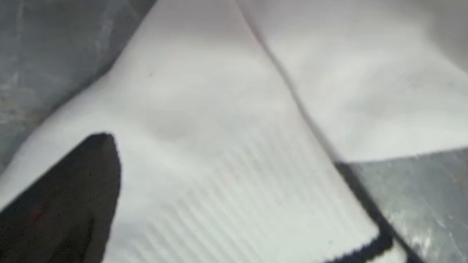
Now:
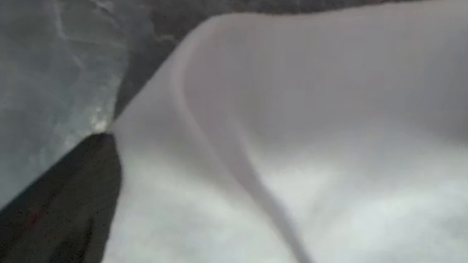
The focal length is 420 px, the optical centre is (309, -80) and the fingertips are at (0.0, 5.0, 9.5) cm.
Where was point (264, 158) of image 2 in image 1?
[267, 26]
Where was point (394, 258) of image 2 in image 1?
[369, 104]
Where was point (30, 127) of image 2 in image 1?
[76, 15]
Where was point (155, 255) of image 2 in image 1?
[186, 107]
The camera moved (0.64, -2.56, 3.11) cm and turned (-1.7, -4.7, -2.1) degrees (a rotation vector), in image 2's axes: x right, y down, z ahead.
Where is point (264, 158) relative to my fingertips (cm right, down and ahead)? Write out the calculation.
Same point in image 1: (267, 26)
Lens distortion: small
With the camera's turn undone = (267, 26) rotated by (1.7, 4.7, 2.1) degrees = (298, 11)
Disparity in y = 11 − 158 = -147 px
Pixels from centre = 11 − (-80) = 91 px
Depth = (focal length × move down − pixels from centre × move ahead) / disparity = (420 × (-2.56) − 91 × 3.11) / (-147) = (-1075.2 − 283.01) / (-147) = -1358.21 / (-147) = 9.2 cm
Right of the camera ≈ -1.0 cm
Down from the camera ≈ 4.9 cm
Offset = (right, down, depth) − fingertips = (-1.0, 4.9, 9.2) − (0.0, 5.0, 9.5) = (-1.0, -0.1, -0.3) cm
Is that point where the fingertips would close? yes
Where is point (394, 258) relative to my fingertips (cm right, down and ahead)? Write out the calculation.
Same point in image 1: (369, 104)
Lens distortion: small
With the camera's turn undone = (369, 104) rotated by (1.7, 4.7, 2.1) degrees = (397, 95)
Disparity in y = 95 − 258 = -163 px
Pixels from centre = 95 − (-80) = 175 px
Depth = (focal length × move down − pixels from centre × move ahead) / disparity = (420 × (-2.56) − 175 × 3.11) / (-163) = (-1075.2 − 544.25) / (-163) = -1619.45 / (-163) = 9.9 cm
Right of the camera ≈ 2.0 cm
Down from the camera ≈ 7.5 cm
Offset = (right, down, depth) − fingertips = (2.0, 7.5, 9.9) − (0.0, 5.0, 9.5) = (2.0, 2.5, 0.4) cm
Is that point where the fingertips would close? no
